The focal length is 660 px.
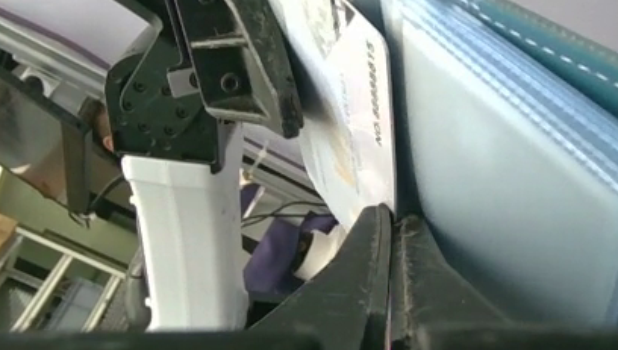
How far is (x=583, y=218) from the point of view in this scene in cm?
8.6

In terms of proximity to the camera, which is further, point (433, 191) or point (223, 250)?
point (223, 250)

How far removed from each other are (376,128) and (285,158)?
0.62 metres

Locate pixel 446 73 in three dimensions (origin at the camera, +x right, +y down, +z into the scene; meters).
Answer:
(0.023, -0.017, 0.105)

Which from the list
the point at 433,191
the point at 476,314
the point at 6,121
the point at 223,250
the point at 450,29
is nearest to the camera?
the point at 476,314

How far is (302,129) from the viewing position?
0.590 ft

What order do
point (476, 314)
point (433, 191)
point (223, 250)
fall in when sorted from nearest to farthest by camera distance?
point (476, 314) < point (433, 191) < point (223, 250)

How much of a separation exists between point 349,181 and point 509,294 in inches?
2.21

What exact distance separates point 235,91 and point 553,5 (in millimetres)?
499

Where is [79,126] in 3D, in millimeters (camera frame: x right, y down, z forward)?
(-195, -43, 598)

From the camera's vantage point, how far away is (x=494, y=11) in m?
0.10

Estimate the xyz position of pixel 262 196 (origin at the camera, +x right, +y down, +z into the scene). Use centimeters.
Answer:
(-5.0, 2.4, 78.3)

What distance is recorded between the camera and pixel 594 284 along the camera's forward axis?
0.09m

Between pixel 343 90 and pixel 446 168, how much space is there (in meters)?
0.03

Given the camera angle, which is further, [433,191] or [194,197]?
[194,197]

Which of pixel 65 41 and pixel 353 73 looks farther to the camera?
pixel 65 41

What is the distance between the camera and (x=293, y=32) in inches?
6.26

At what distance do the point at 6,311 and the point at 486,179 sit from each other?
438.5cm

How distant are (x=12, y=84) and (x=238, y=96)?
0.44 meters

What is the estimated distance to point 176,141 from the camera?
355 mm

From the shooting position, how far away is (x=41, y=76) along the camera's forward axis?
734 millimetres

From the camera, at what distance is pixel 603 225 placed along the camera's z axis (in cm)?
8.3

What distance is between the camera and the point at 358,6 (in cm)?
12.2
